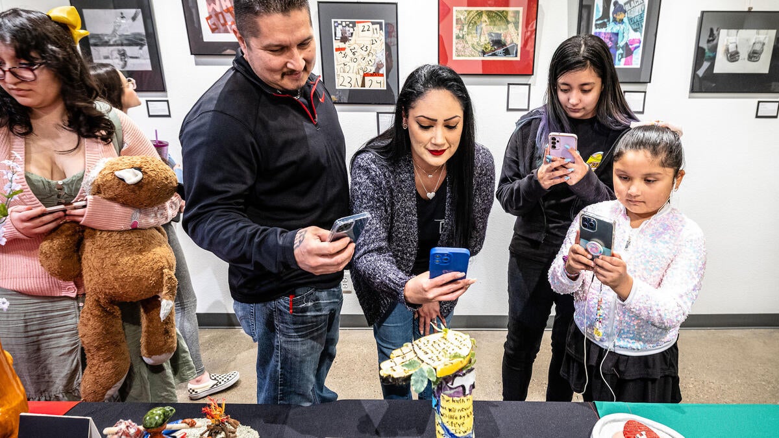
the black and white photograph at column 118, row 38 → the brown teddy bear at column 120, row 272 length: 1.3 m
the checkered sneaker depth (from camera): 2.1 m
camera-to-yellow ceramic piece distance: 0.9 m
